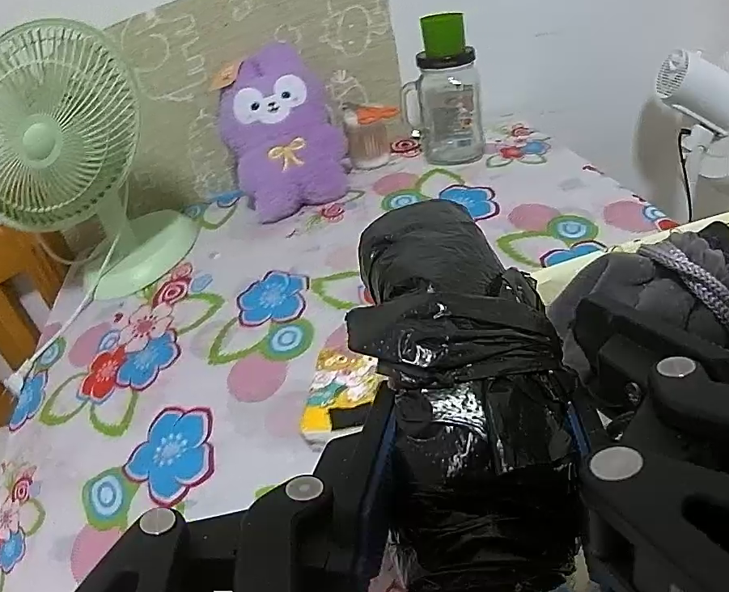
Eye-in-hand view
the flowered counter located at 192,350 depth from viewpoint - 17.2 in.
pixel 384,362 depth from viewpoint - 3.8 in.
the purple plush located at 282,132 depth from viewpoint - 21.7 in.
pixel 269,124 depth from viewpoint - 21.7 in.
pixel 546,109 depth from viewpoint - 28.7 in.
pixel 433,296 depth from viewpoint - 4.2 in.
